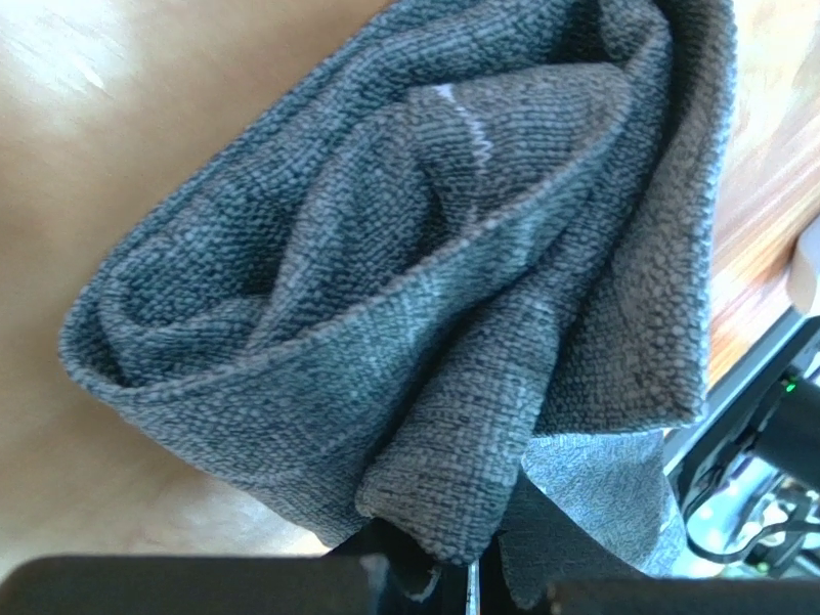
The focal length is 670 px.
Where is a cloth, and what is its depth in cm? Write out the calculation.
Pixel: (401, 300)
Edges: (134, 229), (707, 282)
Span in pixels = sqrt((707 - 134)^2 + (282 - 229)^2) = 575 px
Actual span ≈ 7.4 cm
Depth = focal length * actual span / span in pixels = 670 * 7.4 / 575 = 8.6 cm
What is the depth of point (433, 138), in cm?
8.9
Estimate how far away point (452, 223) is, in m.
0.095
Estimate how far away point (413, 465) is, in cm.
9.3
